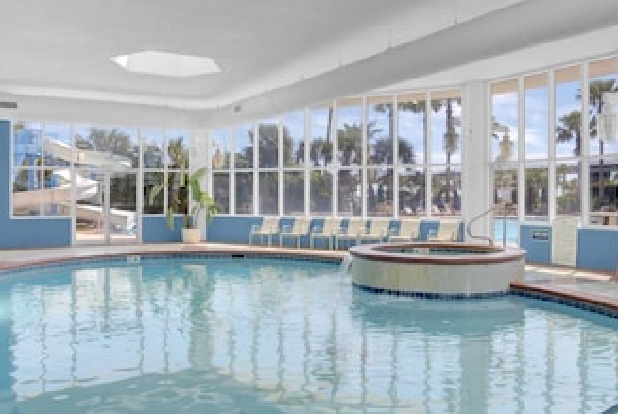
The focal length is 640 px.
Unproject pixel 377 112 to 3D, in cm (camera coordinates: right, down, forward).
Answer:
(173, -238, 1584)

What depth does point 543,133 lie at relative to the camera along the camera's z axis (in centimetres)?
1293

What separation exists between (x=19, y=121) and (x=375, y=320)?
1190 cm

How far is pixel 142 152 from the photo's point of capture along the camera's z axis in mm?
17702

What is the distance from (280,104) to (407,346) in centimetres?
773

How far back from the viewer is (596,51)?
11.4 metres

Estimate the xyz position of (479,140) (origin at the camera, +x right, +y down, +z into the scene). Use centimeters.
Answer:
(375, -146, 1378)

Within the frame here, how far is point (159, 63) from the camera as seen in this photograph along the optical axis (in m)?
13.2

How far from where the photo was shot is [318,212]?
1690 cm

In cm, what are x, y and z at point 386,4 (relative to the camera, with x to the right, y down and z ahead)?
(103, -267, 829)

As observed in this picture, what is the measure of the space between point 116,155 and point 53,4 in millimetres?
9303

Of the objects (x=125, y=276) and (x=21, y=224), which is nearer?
(x=125, y=276)

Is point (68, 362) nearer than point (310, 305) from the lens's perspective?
Yes

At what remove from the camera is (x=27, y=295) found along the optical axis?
967 centimetres

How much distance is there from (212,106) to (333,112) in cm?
336

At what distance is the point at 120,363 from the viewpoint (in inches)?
228

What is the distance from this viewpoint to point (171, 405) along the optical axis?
184 inches

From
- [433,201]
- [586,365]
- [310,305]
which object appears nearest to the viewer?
[586,365]

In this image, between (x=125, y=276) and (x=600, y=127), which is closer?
(x=600, y=127)

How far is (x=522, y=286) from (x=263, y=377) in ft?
17.2

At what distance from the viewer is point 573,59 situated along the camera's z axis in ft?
39.4

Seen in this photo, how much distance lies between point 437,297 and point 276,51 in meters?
5.10

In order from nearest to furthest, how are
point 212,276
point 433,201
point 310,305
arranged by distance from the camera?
point 310,305 < point 212,276 < point 433,201
